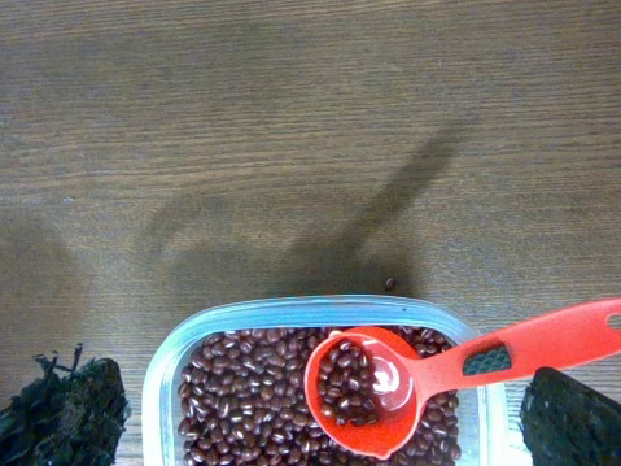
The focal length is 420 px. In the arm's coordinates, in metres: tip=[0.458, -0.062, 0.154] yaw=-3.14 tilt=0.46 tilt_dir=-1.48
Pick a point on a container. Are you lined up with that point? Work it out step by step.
Container: pixel (331, 310)
Where the gripper would land: (338, 316)
Error right in the image ≈ -0.003 m
Error up in the image ≈ 0.002 m
Image right, in the arm's axes = (cos(yaw), sin(yaw)) = (cos(-3.14), sin(-3.14)) = (-1.000, -0.002)
Image up, in the arm's axes = (-sin(yaw), cos(yaw)) = (0.002, -1.000)
Move = error right × image right + error up × image up = -0.003 × (-1.000, -0.002) + 0.002 × (0.002, -1.000) = (0.003, -0.002) m
New position = tip + move = (0.458, -0.062) + (0.003, -0.002) = (0.461, -0.064) m
Length of the move = √(0.003² + (-0.002)²) = 0.004 m
Lined up (within 0.02 m)? 0.004 < 0.02, so yes
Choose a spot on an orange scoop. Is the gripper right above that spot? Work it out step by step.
Orange scoop: pixel (568, 338)
Where the gripper would land: (338, 316)
Error right in the image ≈ 0.078 m
Error up in the image ≈ 0.001 m
Image right, in the arm's axes = (cos(yaw), sin(yaw)) = (cos(-3.14), sin(-3.14)) = (-1.000, -0.002)
Image up, in the arm's axes = (-sin(yaw), cos(yaw)) = (0.002, -1.000)
Move = error right × image right + error up × image up = 0.078 × (-1.000, -0.002) + 0.001 × (0.002, -1.000) = (-0.078, -0.001) m
New position = tip + move = (0.458, -0.062) + (-0.078, -0.001) = (0.380, -0.063) m
Length of the move = √((-0.078)² + (-0.001)²) = 0.078 m
Lined up (within 0.02 m)? 0.078 ≥ 0.02, so no
